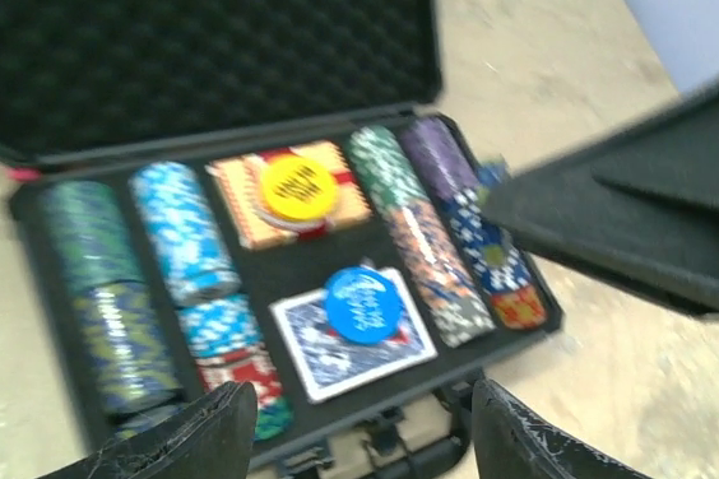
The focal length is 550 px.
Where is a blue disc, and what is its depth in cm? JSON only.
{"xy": [361, 305], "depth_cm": 33.7}
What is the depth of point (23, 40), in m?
0.319
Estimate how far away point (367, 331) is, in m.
0.332
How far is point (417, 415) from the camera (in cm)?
40.2
